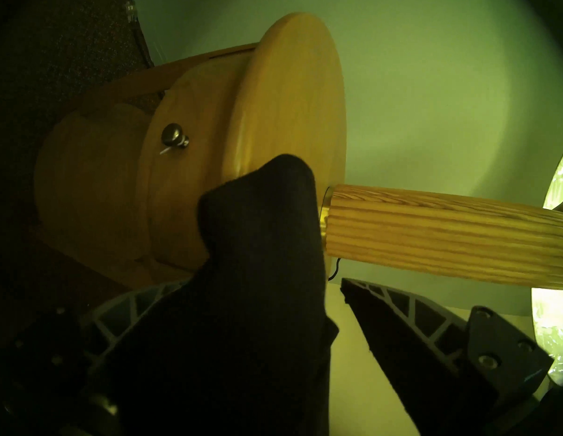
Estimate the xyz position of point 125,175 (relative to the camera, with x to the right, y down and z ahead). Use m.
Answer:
(-0.393, -0.108, 0.529)

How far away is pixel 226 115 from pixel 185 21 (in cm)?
64.7

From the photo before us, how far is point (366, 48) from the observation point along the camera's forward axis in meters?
0.464

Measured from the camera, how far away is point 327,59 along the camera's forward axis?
0.278 metres

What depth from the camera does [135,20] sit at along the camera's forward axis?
0.551 m

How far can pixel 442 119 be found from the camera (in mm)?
501

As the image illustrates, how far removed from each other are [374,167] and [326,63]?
43.6 cm

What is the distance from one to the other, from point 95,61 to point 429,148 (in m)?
0.931

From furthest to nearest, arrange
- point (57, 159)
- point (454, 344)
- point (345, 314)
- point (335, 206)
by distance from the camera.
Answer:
1. point (345, 314)
2. point (57, 159)
3. point (335, 206)
4. point (454, 344)

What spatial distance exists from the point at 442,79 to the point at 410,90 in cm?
7.5

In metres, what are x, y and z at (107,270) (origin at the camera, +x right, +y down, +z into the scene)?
(-0.227, 0.069, 0.266)

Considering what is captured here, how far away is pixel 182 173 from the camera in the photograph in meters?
0.173

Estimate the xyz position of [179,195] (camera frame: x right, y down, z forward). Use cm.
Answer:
(-8.1, -1.8, 17.5)

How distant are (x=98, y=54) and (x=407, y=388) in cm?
86.2

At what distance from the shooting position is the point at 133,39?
579mm

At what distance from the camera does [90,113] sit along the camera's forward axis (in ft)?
1.377

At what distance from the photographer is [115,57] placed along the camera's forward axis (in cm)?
54.3

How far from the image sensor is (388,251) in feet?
1.006

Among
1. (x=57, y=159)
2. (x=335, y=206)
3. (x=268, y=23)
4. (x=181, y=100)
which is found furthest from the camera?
(x=268, y=23)

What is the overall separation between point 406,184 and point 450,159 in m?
0.135

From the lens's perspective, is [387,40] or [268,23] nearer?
[387,40]

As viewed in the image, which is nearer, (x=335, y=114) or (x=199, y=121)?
(x=199, y=121)
